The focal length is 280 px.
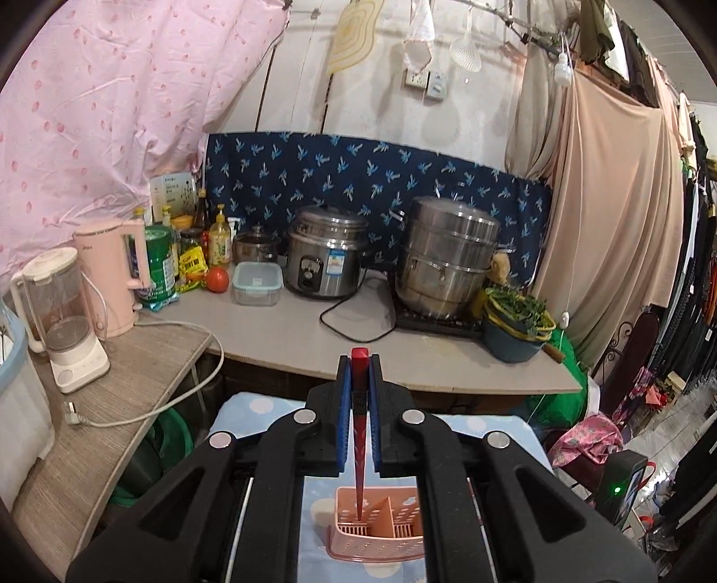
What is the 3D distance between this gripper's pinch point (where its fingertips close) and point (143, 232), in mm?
567

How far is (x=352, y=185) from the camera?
3.177 feet

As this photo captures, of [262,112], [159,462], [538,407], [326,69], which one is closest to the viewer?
[159,462]

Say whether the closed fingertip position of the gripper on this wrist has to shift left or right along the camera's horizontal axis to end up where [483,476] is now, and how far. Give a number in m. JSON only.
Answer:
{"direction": "right", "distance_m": 0.034}

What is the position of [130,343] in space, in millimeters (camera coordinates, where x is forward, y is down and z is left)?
(434, 114, 496)

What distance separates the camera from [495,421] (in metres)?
0.525

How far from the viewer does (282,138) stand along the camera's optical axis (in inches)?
35.19

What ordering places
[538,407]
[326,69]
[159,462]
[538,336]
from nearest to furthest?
1. [159,462]
2. [538,336]
3. [538,407]
4. [326,69]

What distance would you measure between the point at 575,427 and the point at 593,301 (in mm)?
588

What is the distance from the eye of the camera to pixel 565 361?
2.688 feet

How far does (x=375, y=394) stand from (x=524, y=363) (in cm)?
81.8

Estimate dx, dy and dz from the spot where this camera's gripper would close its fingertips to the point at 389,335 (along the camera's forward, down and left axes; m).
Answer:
(0.613, 0.086, -0.083)

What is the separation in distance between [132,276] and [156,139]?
0.494m

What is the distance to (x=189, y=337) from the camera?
1.693 feet

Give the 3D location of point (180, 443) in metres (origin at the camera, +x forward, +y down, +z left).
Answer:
(0.508, 0.385, 0.452)

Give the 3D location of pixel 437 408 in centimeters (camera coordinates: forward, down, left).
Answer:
(76.8, 36.0, -23.8)

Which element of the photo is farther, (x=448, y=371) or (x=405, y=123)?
(x=405, y=123)

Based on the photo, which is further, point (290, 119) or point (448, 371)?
point (290, 119)

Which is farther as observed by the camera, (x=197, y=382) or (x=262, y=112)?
(x=262, y=112)

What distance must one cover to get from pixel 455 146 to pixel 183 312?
3.826ft

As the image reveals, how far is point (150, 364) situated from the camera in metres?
0.408

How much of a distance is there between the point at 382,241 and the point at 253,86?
35.21 inches

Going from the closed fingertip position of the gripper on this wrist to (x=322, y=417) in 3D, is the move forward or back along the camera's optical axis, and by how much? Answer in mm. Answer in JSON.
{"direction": "back", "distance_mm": 48}

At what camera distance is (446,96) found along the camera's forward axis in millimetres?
909

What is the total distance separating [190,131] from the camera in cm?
72.6

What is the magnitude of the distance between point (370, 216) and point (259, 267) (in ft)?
1.507

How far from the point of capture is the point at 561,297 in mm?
929
